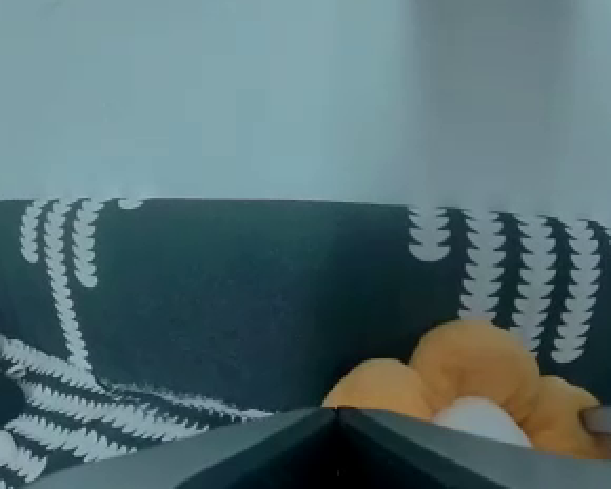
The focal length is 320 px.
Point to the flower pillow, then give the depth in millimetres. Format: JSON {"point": [475, 361], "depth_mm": 295}
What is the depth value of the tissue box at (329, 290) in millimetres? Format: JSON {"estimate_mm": null}
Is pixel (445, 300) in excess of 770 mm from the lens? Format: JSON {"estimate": false}
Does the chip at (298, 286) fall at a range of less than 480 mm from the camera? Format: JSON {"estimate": null}
